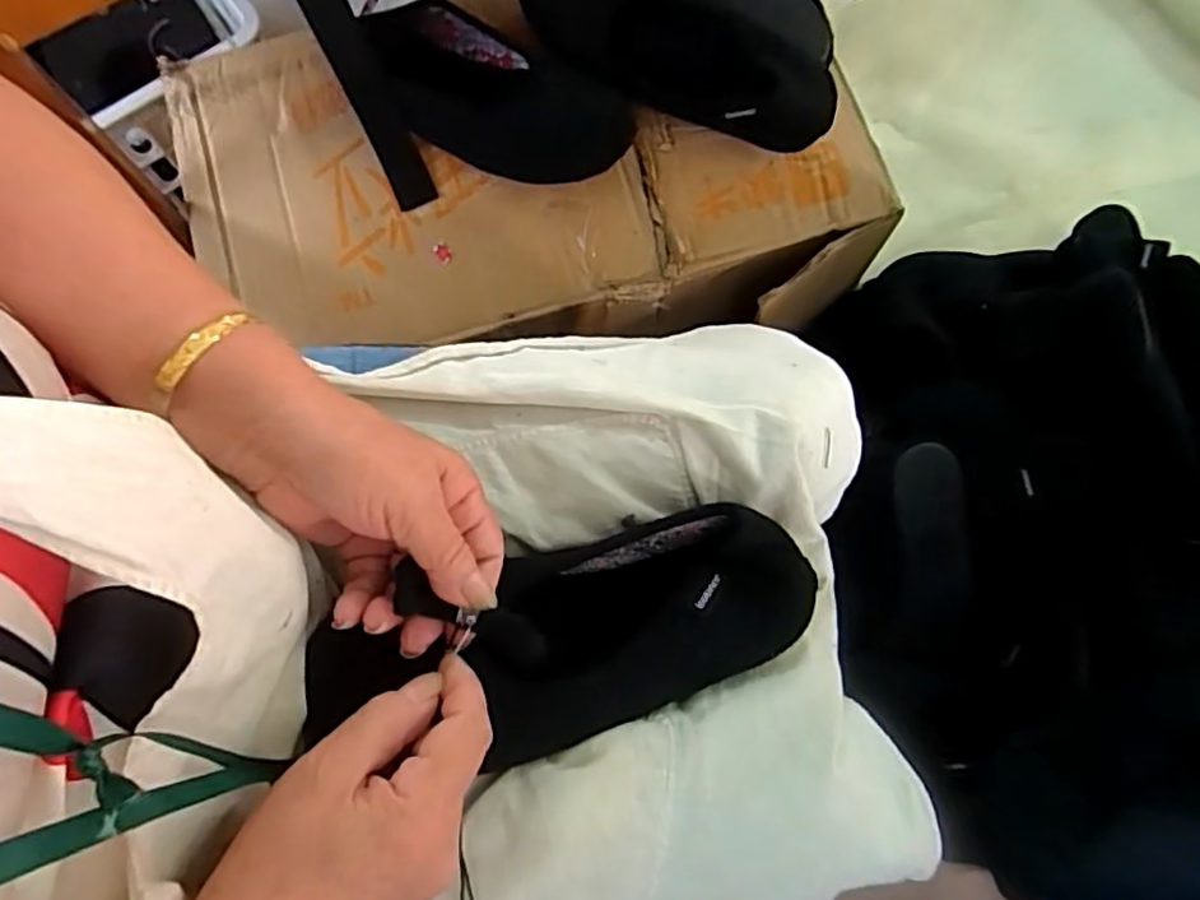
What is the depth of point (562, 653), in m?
0.331
